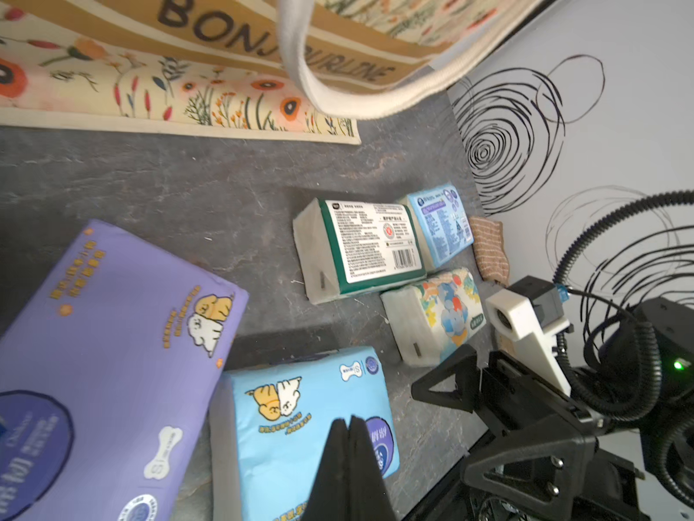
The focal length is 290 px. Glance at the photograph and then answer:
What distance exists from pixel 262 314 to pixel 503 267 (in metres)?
0.533

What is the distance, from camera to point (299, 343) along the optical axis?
0.284 meters

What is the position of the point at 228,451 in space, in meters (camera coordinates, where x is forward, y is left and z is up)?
(0.184, 0.075, -0.114)

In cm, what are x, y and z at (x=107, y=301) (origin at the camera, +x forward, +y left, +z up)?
(15.3, 12.5, -2.0)

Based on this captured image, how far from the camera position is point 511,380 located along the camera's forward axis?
256 mm

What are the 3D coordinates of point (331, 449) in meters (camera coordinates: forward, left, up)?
(0.076, 0.004, -0.047)

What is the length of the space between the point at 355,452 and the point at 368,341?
27.2 centimetres

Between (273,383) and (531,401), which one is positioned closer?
(273,383)

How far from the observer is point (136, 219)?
224 millimetres

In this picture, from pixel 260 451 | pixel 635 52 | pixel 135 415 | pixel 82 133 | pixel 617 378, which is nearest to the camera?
pixel 135 415

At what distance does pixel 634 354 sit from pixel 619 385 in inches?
1.26

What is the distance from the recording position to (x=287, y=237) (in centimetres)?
30.9

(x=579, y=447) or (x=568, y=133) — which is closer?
(x=579, y=447)

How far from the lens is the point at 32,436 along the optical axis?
4.84 inches

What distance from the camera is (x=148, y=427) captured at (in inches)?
5.84

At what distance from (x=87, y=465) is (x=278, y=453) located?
96mm

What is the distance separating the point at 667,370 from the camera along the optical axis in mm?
214

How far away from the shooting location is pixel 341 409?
0.737 ft

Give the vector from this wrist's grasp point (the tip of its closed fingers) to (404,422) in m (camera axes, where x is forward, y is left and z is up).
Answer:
(0.247, -0.067, -0.128)

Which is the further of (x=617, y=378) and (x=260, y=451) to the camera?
(x=617, y=378)

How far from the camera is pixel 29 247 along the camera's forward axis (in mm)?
183

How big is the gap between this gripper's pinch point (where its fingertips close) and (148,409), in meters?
0.120

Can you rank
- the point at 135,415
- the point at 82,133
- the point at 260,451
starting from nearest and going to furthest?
the point at 135,415 → the point at 260,451 → the point at 82,133

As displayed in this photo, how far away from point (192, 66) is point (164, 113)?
0.063 meters

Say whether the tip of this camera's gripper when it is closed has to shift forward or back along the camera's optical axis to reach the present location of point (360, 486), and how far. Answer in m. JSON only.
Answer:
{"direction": "back", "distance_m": 0.030}

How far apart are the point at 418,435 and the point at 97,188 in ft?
1.280

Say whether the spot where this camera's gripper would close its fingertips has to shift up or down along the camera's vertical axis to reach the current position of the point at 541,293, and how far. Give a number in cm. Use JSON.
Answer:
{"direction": "up", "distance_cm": 2.7}
